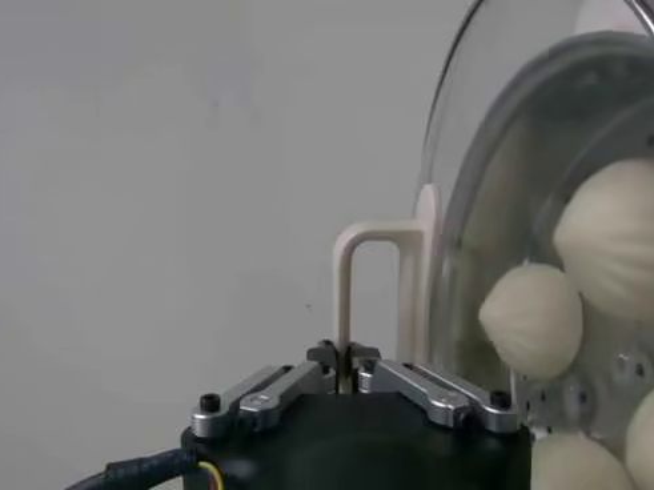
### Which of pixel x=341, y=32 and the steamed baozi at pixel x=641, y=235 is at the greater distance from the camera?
Pixel x=341, y=32

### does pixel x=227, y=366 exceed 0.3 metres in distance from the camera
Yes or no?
Yes

